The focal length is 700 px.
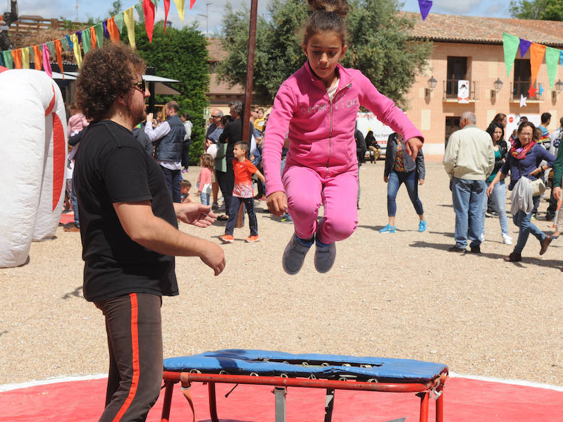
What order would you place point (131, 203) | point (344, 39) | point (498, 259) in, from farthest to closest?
point (498, 259), point (344, 39), point (131, 203)

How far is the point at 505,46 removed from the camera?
10.1 meters

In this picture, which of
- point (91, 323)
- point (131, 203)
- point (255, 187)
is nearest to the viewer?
point (131, 203)

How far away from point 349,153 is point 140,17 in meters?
7.79

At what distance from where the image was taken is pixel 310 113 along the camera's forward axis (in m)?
3.96

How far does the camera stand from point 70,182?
509 inches

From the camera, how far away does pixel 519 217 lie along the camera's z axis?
9.47 meters

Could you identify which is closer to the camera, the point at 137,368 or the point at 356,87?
the point at 137,368

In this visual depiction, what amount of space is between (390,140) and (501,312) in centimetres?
534

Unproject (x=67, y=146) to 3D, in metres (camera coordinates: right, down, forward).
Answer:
(-3.34, -1.00, 10.92)

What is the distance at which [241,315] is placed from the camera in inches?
276

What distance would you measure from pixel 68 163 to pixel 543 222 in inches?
364

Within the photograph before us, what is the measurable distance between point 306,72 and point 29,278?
587 cm

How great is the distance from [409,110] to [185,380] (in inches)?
1503

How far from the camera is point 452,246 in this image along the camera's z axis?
35.1ft

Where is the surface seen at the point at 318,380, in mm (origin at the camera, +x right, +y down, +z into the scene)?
(184, 834, 3429)

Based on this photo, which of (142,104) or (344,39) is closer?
(142,104)

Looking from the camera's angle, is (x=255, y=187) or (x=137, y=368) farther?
(x=255, y=187)

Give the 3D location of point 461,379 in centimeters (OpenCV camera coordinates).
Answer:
(135, 127, 521)

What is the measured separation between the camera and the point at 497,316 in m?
7.05

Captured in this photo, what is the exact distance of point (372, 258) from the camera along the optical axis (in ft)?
33.1

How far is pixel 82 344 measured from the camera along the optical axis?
238 inches

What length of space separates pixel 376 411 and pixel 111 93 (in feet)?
9.06
